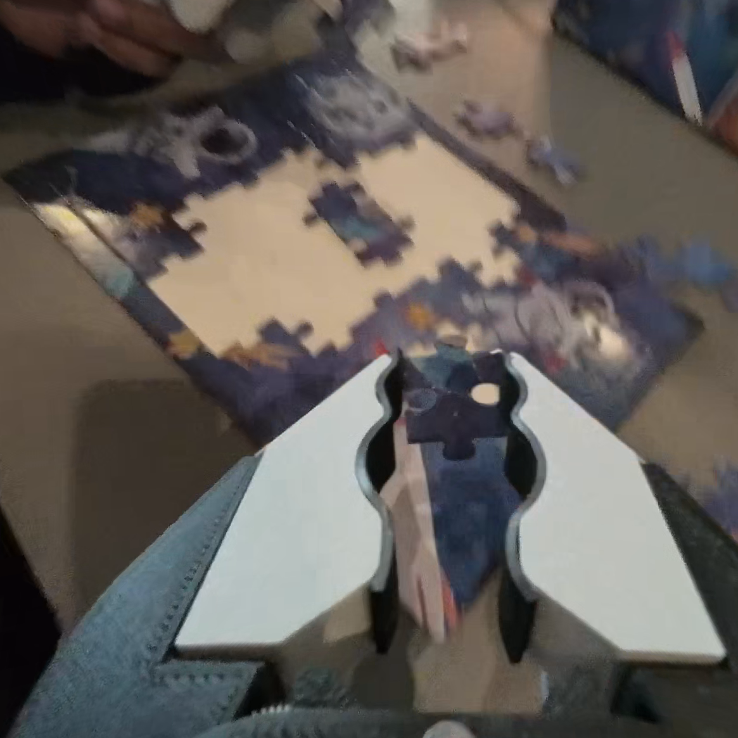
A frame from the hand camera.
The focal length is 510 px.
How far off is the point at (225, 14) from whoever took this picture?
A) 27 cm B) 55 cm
A

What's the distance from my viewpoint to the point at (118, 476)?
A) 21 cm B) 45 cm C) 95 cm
A

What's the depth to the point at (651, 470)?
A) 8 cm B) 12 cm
A

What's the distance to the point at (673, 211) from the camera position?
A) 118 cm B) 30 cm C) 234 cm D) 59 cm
B

